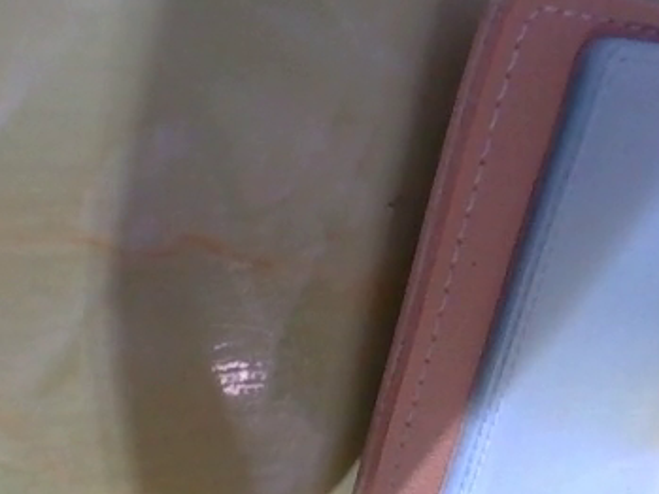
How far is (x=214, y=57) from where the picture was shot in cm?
6.6

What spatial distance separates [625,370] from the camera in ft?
0.353

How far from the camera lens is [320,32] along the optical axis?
0.072 meters

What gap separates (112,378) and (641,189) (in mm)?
66

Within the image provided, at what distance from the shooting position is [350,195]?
0.264ft

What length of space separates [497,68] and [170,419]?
0.161ft

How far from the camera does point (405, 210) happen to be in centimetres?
8.6

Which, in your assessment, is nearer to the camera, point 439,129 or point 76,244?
point 76,244

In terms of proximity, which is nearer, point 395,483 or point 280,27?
point 280,27

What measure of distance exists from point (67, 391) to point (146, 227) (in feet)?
0.058

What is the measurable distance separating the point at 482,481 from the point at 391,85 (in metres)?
0.054

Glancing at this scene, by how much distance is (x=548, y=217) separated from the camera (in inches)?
3.42

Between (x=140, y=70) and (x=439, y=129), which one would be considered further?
(x=439, y=129)

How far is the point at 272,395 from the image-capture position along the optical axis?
0.084 meters

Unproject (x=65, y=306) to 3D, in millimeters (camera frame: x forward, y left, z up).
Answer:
(66, 24, -5)

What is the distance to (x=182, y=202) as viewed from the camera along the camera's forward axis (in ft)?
0.227

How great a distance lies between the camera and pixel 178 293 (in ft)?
0.237

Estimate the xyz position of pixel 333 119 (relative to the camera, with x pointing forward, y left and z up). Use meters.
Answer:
(0.076, 0.000, 0.013)

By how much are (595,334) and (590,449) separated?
22 mm

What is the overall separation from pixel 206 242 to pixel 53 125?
0.74 inches

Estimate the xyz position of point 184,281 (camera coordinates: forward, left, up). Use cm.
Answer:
(7.2, 1.4, -0.3)
